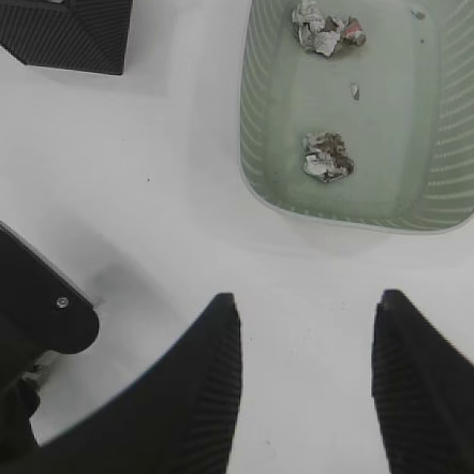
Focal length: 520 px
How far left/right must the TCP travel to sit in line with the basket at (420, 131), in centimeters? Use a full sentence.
To line the gripper up with the basket at (420, 131), it needs to move 9.4 cm to the right.
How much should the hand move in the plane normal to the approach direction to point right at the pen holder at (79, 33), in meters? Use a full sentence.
In the gripper's own frame, pointing the fingers straight at the pen holder at (79, 33) calls for a shift of 0.131 m to the left and 0.030 m up.
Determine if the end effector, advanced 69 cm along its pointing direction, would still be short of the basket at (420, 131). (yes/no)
no
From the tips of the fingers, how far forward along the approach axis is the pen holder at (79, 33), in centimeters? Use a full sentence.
The pen holder at (79, 33) lies ahead of the gripper tips, along the gripper axis, by 23.7 cm.
